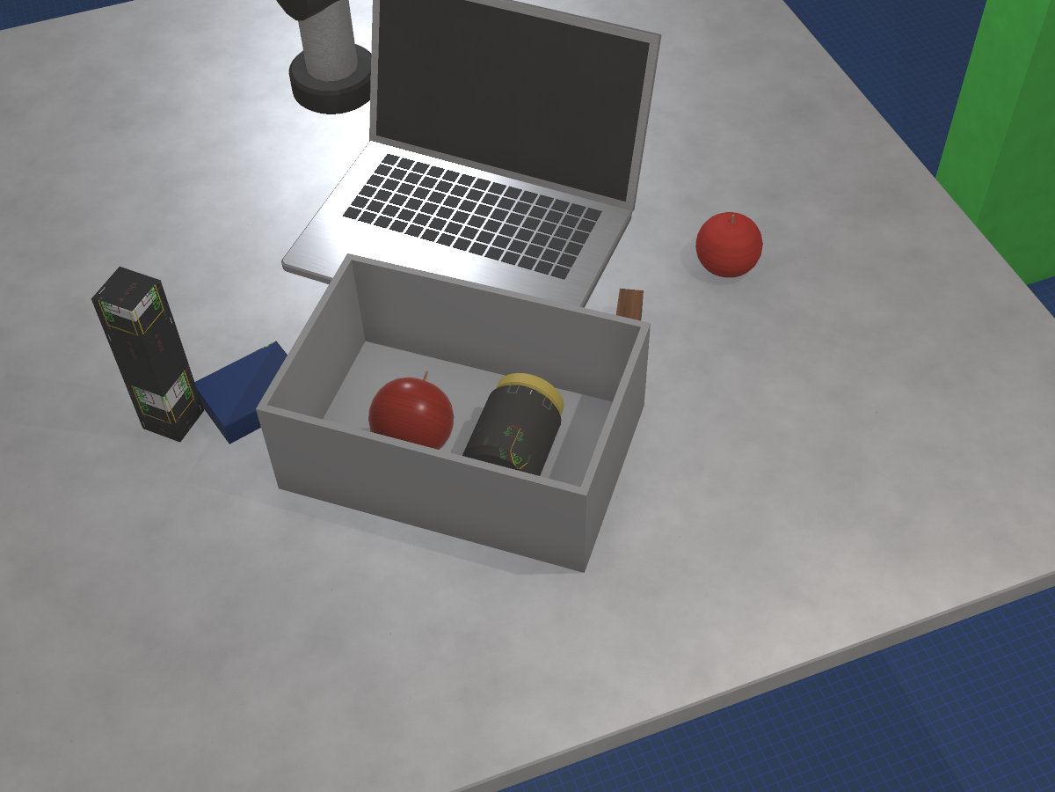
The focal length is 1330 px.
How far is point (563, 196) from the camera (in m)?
1.474
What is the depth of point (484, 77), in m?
1.441
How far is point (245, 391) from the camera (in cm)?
128.6
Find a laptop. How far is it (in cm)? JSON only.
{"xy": [492, 148], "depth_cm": 148.3}
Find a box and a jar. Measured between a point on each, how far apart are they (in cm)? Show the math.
Box: pixel (240, 391), depth ≈ 128.6 cm
Jar: pixel (518, 424), depth ≈ 119.5 cm
Gap across the image ≈ 27.2 cm
Depth gap = 128.6 - 119.5 = 9.1 cm
Total distance = √(gap across the image² + depth gap²) = √(27.2² + 9.1²) = 28.7 cm
